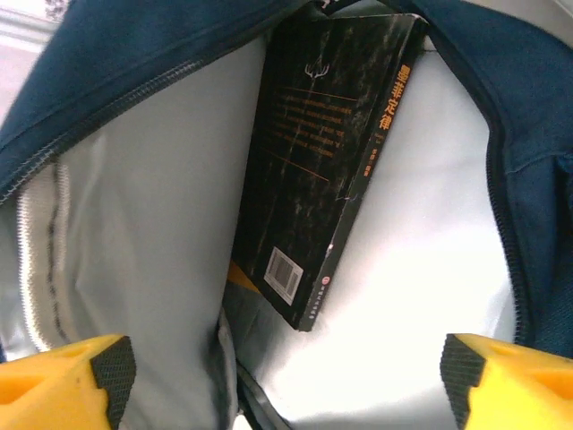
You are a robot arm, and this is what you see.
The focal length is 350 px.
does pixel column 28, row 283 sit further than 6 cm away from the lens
Yes.

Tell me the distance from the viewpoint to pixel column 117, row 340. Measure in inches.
3.5

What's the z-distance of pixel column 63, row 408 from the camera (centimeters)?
6.9

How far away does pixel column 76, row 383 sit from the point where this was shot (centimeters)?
7.3

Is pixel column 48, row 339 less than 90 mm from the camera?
No.

